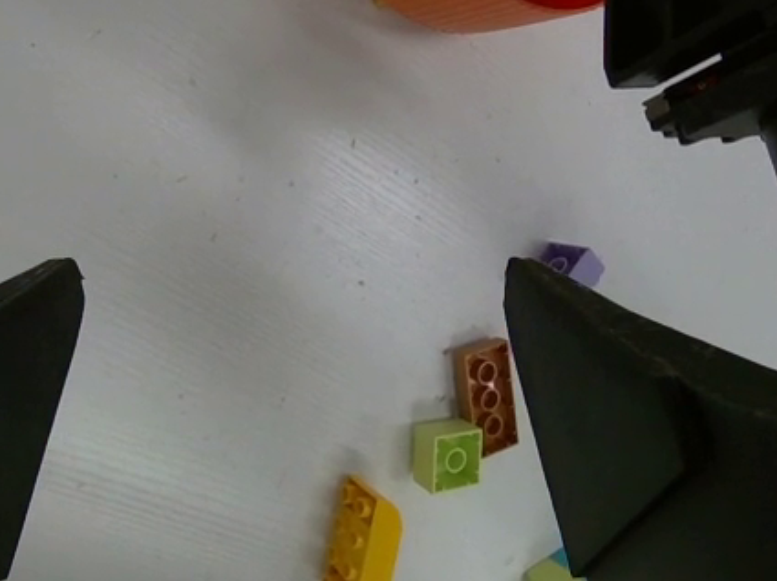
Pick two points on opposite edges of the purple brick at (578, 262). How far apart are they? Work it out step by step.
Actual span ~ 3.5 cm
Opposite edges: (546, 246), (601, 274)
Apparent span = sqrt((601 - 546)**2 + (274 - 246)**2) = 62 px
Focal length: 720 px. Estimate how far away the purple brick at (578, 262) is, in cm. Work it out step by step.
Distance from the camera = focal length * actual span / apparent span = 720 * 3.5 / 62 = 40.6 cm
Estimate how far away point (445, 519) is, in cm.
41.1
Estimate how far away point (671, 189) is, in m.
0.48
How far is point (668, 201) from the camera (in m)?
0.48
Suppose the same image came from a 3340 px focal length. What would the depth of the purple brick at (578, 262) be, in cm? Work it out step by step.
Distance from the camera = focal length * actual span / apparent span = 3340 * 3.5 / 62 = 188.5 cm
